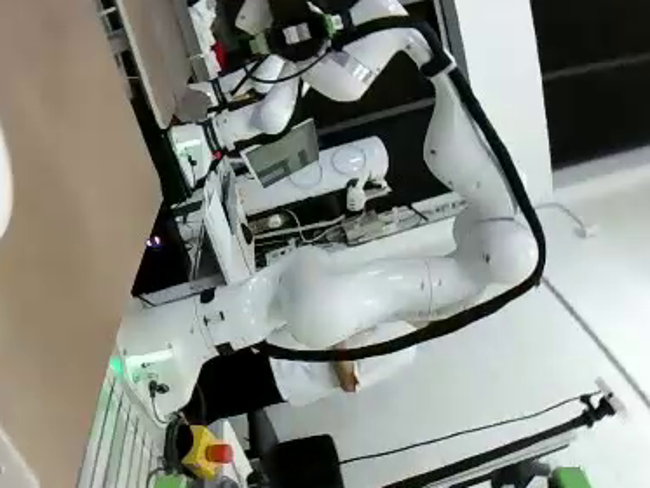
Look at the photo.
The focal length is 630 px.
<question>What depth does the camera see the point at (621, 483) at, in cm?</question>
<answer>About 263.1 centimeters</answer>
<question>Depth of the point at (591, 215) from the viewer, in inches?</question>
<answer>About 192.2 inches</answer>
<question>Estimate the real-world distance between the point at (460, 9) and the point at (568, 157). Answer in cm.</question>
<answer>About 173.3 centimeters</answer>
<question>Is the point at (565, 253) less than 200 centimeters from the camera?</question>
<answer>No</answer>
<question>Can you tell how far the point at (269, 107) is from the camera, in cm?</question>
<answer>About 204.2 centimeters</answer>
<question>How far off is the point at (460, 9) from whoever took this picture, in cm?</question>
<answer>About 446.2 centimeters</answer>
